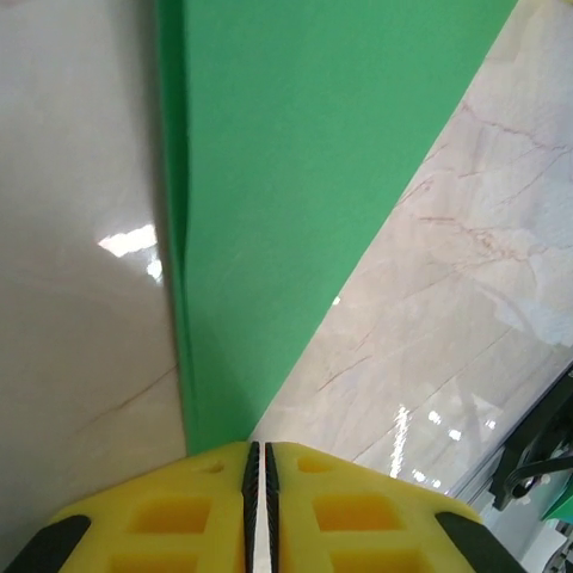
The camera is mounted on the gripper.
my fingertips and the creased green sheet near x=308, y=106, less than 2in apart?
no
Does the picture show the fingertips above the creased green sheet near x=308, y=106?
no
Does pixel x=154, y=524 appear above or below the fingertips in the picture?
below
